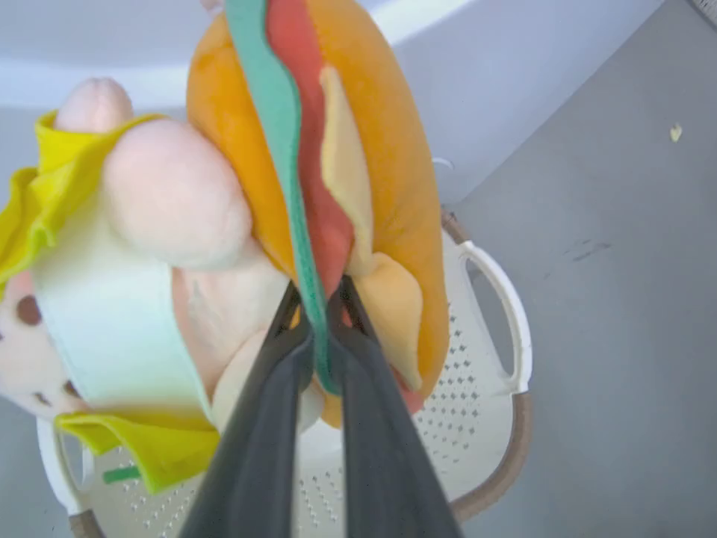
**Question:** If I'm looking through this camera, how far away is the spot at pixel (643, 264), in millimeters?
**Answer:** Roughly 554 millimeters.

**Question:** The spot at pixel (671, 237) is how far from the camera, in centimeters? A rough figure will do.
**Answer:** Roughly 59 centimeters.

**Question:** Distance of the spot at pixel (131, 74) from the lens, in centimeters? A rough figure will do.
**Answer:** Roughly 19 centimeters.

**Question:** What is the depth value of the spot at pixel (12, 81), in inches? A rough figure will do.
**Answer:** Roughly 7 inches.

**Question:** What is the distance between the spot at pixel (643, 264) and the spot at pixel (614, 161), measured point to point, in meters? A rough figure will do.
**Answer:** Roughly 0.17 meters.

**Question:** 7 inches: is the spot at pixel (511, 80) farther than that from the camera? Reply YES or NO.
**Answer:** YES.

